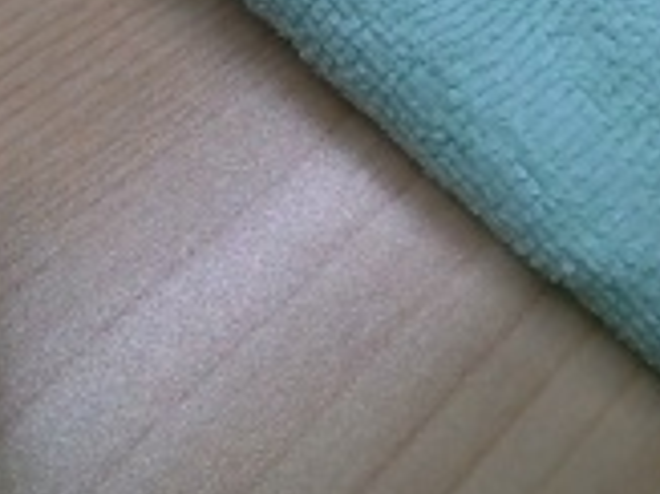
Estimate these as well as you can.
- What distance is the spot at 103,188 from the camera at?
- Approximately 0.102 meters.
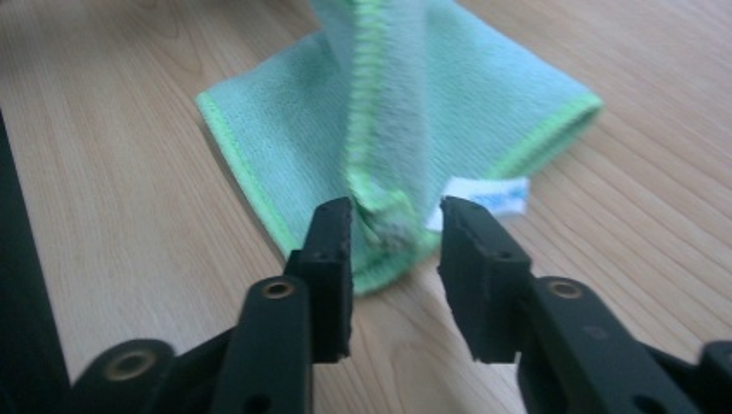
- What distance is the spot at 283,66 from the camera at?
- Approximately 0.181 meters.
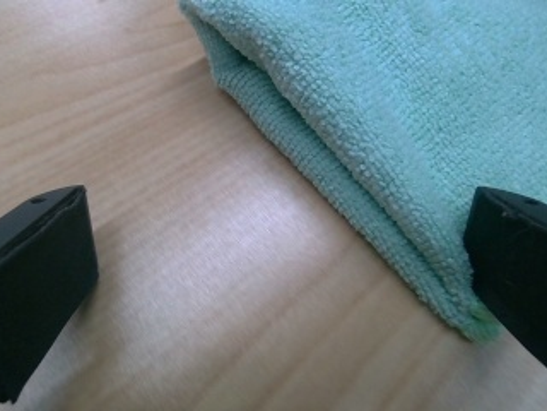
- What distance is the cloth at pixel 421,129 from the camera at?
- Approximately 0.099 meters.
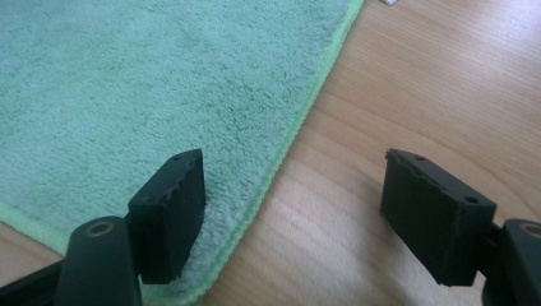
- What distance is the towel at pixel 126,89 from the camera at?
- Approximately 0.121 meters.
